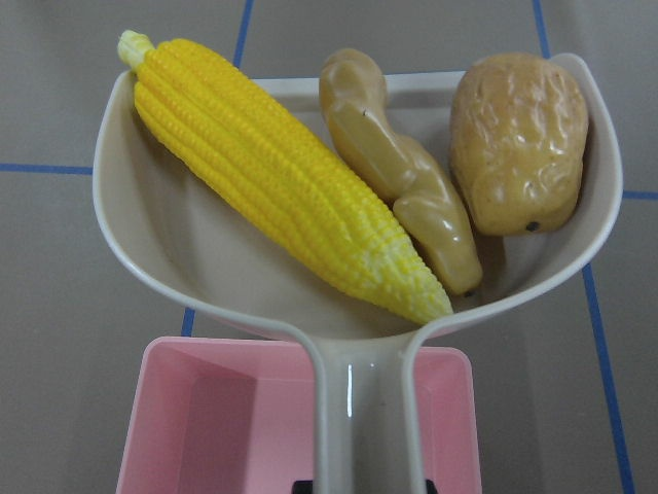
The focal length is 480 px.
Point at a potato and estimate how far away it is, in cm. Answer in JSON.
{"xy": [519, 108], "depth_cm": 17.2}
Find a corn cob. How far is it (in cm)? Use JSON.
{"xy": [211, 115], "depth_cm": 19.4}
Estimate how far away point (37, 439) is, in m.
0.426
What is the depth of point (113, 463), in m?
0.417
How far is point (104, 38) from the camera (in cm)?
63.1
